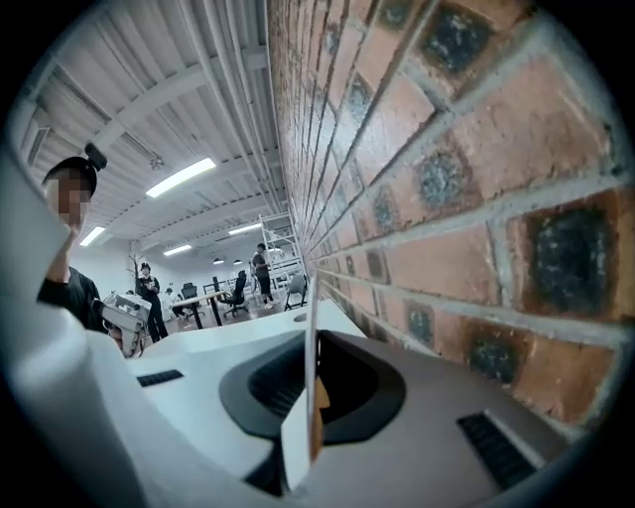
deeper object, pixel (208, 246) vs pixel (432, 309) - Pixel (208, 246).
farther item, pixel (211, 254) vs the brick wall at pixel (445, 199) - Pixel (211, 254).
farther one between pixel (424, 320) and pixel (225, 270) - Pixel (225, 270).
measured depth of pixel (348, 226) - 0.25 m.
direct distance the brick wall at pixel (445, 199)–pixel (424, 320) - 0.11 m.
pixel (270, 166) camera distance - 2.16 m.
